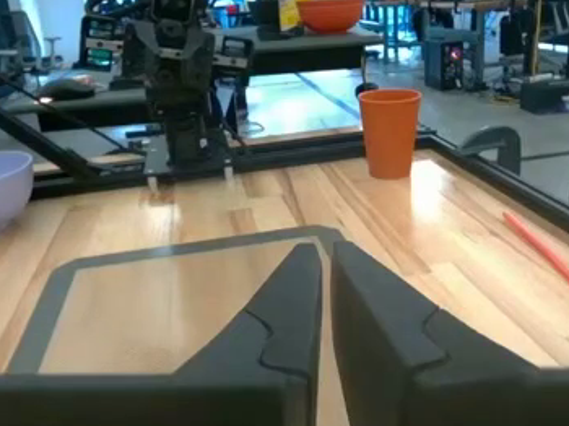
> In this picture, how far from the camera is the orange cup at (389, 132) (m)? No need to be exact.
Maybe 0.68 m.
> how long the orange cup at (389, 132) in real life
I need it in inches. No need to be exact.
Looks like 5 in.
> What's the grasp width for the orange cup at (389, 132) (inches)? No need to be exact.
3 in, roughly.
